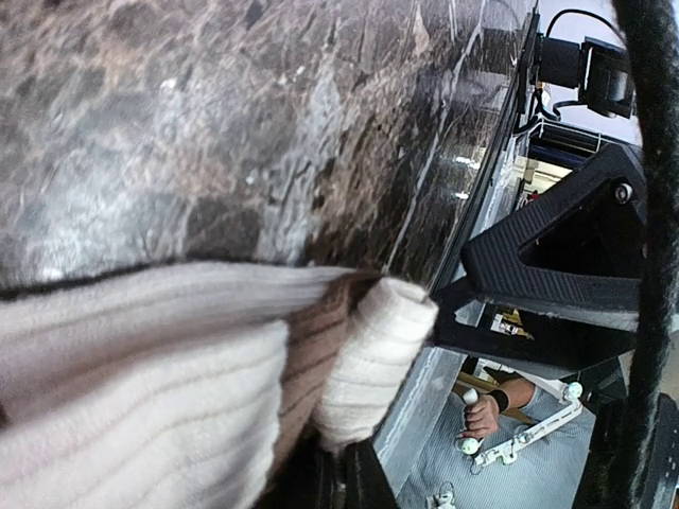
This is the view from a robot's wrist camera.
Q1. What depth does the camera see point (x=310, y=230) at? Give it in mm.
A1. Point (x=310, y=230) appears at a camera distance of 73 mm.

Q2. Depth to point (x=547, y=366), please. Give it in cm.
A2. The distance from the camera to point (x=547, y=366) is 12.2 cm.

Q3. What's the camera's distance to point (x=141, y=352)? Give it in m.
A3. In this image, the depth of point (x=141, y=352) is roughly 0.038 m.

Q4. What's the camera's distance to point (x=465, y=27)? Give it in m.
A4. Point (x=465, y=27) lies at roughly 0.124 m from the camera.

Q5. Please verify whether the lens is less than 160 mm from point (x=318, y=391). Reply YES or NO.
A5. YES.

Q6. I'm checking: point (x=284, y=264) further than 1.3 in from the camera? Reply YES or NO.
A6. YES.

